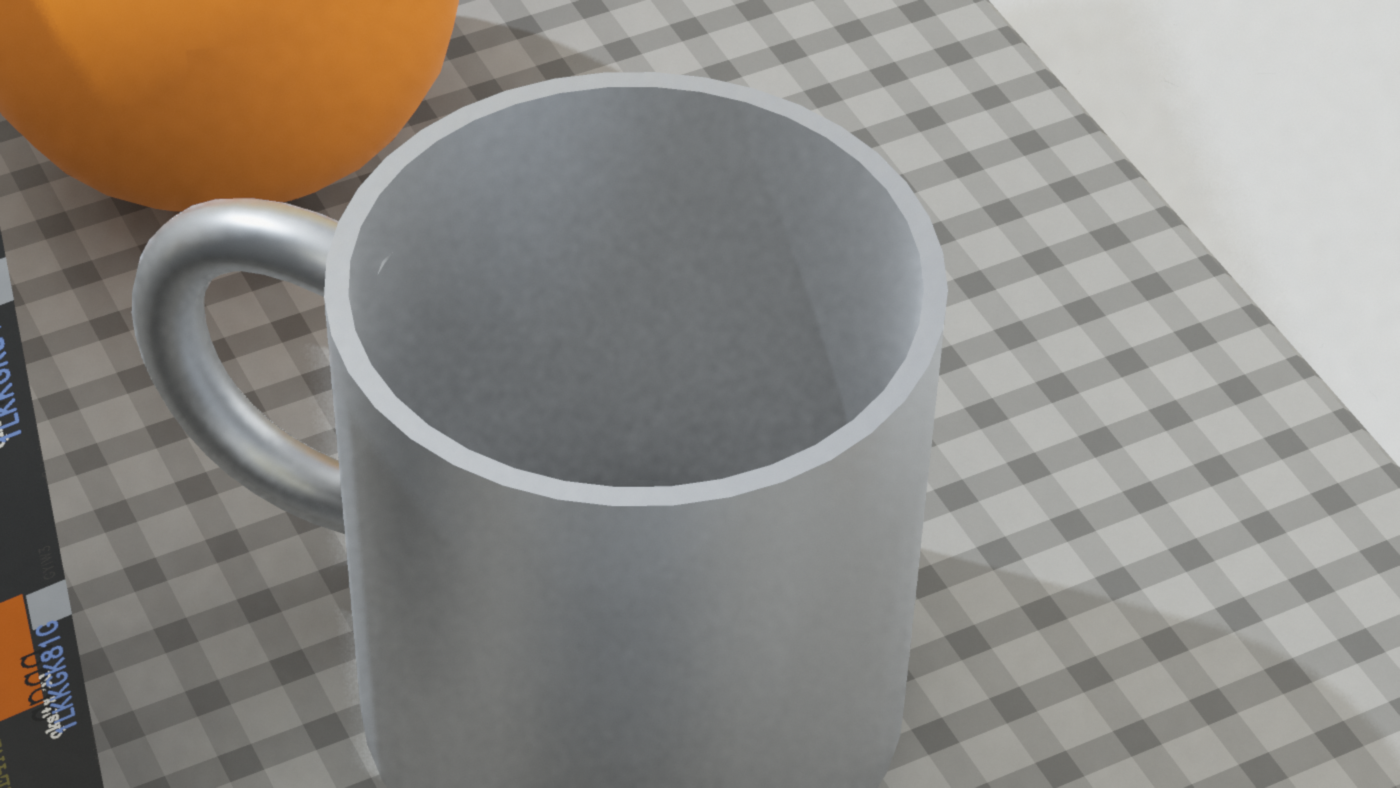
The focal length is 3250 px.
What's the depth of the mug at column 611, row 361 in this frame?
47.0cm.
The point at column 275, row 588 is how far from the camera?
47.8cm.
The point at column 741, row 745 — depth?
41.8cm.
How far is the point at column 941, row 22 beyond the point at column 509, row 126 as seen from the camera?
13.9cm.
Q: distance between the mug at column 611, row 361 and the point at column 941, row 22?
13.0cm.
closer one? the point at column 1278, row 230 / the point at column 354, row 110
The point at column 354, row 110.
